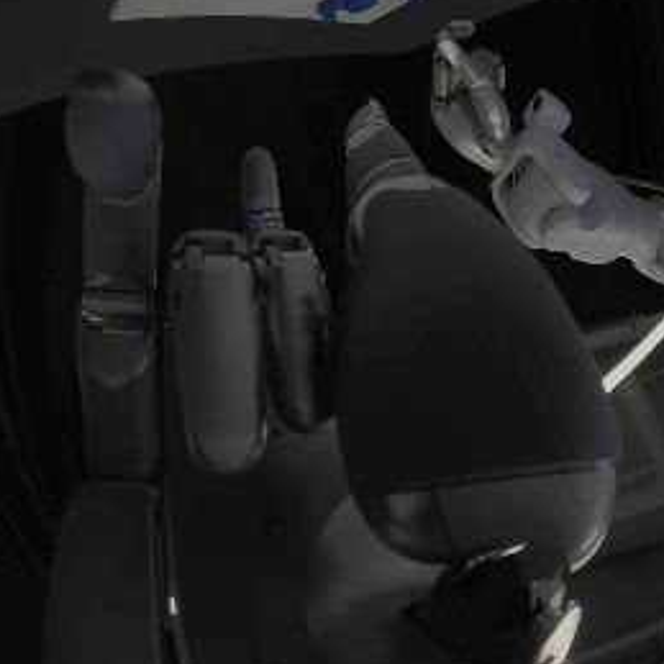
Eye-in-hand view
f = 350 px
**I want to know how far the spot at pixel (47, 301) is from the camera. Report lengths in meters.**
I'd estimate 0.741 m.

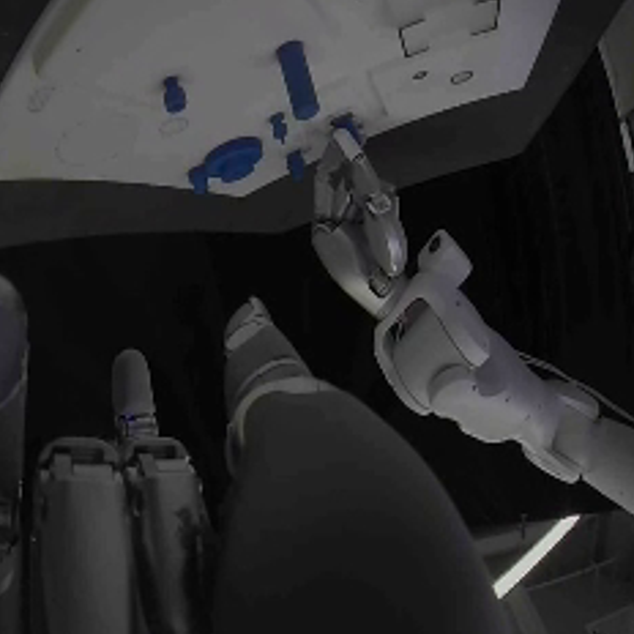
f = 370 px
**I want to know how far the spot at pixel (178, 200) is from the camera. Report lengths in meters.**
I'd estimate 0.460 m.

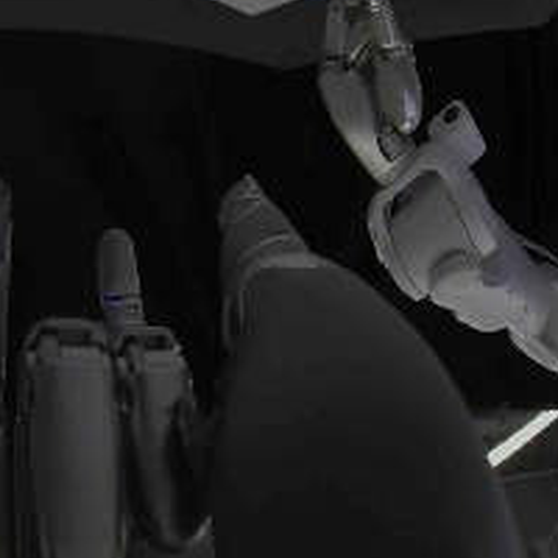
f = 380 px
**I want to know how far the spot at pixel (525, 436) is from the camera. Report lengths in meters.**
I'd estimate 1.777 m.

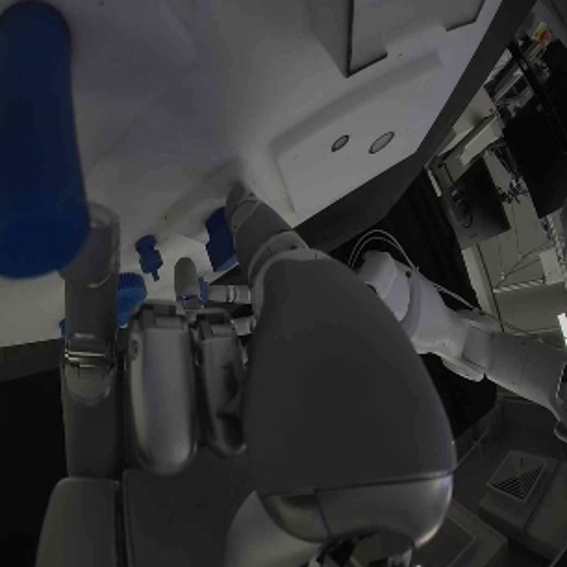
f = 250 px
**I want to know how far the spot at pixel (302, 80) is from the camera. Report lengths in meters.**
I'd estimate 0.095 m.

